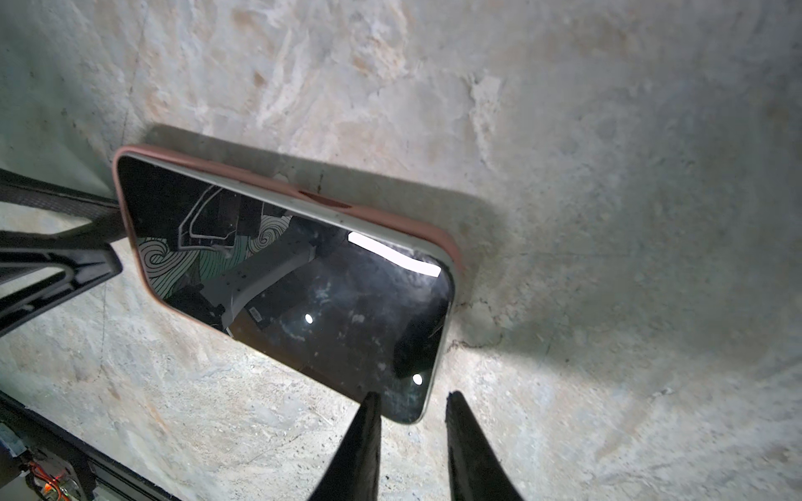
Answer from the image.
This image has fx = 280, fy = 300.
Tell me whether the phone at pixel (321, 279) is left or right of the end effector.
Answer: Left
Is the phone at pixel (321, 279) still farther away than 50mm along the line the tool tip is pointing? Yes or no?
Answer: No
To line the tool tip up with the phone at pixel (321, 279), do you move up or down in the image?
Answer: Up
